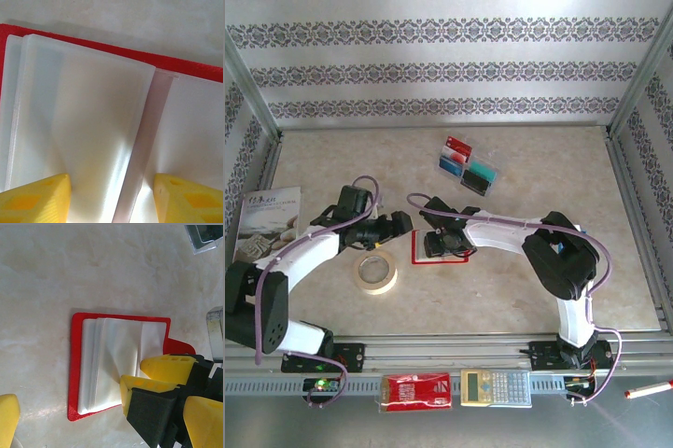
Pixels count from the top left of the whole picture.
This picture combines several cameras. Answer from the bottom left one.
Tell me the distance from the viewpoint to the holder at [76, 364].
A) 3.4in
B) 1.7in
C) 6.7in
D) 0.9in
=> C) 6.7in
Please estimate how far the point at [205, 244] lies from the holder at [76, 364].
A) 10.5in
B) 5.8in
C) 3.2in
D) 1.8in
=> A) 10.5in
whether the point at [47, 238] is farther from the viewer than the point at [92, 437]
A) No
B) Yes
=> A) No
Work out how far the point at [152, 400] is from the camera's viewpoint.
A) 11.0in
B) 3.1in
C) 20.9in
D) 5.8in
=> D) 5.8in
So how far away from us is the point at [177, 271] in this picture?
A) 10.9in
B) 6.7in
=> A) 10.9in
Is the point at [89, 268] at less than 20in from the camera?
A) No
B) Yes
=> B) Yes
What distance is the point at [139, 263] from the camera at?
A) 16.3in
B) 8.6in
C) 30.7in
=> B) 8.6in
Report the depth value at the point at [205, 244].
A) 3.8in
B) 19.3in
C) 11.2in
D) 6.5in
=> C) 11.2in
